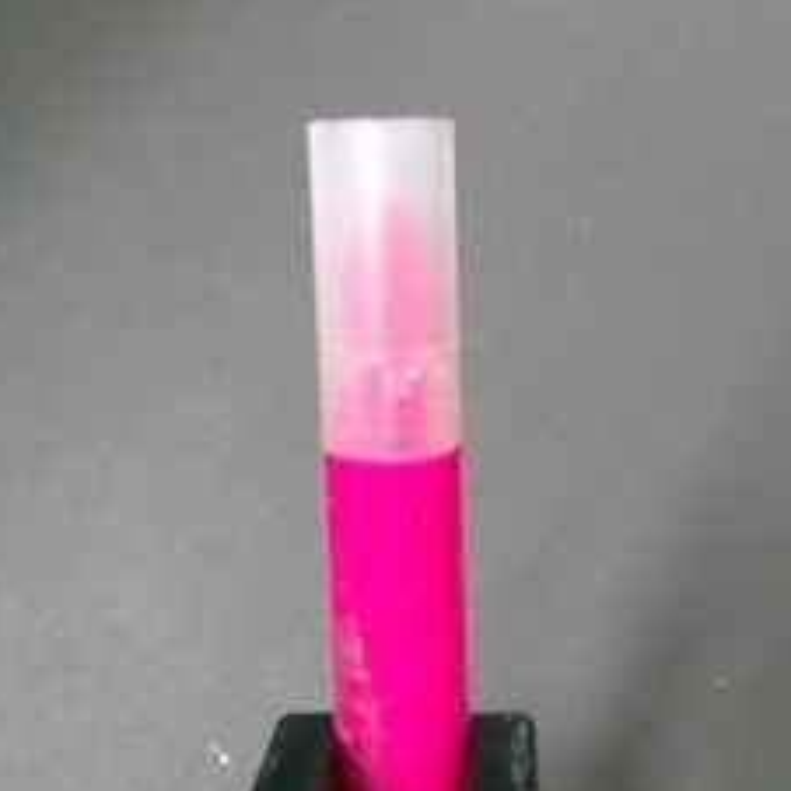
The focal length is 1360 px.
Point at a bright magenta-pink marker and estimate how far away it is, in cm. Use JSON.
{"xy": [386, 232], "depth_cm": 13.7}
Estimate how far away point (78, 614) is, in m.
0.44
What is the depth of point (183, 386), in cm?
45.3
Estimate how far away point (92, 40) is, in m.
0.48
